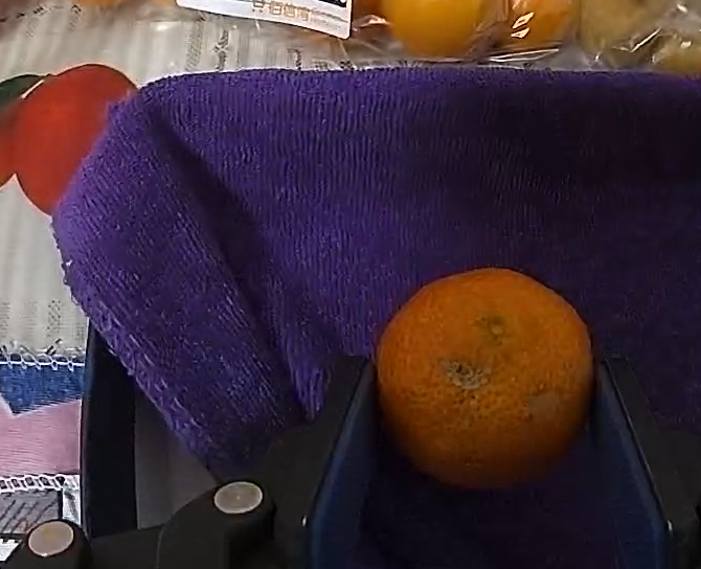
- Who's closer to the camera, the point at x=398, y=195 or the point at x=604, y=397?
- the point at x=604, y=397
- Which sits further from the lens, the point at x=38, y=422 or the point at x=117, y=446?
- the point at x=38, y=422
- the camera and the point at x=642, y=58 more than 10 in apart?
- nope
